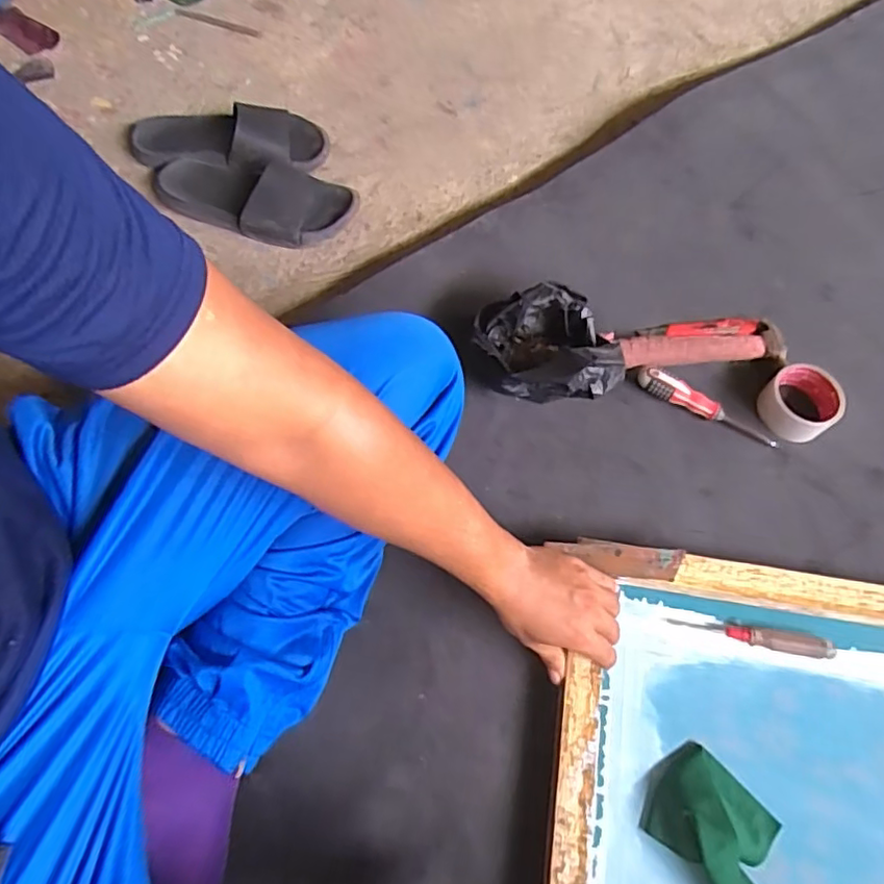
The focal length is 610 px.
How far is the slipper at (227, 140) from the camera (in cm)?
90.4
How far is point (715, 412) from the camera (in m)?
0.744
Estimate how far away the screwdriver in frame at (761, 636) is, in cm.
65.1
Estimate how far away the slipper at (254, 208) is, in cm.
86.8
